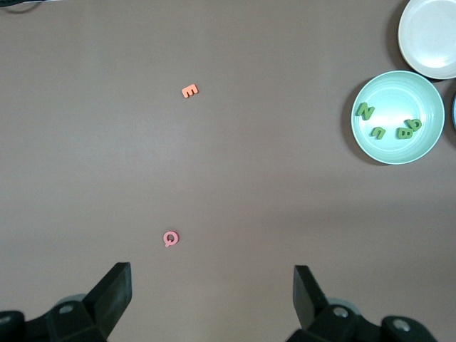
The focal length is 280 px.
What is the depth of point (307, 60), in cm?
60.5
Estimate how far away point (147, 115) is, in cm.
61.9
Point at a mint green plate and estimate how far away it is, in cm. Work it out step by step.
Pixel: (401, 96)
Edges: (397, 70), (397, 164)
Size in the image = 164 - 70 = 94 px
True size ≈ 19.8 cm
Distance from the camera = focal length * true size / size in the image = 280 * 19.8 / 94 = 59.0 cm
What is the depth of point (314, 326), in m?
0.10
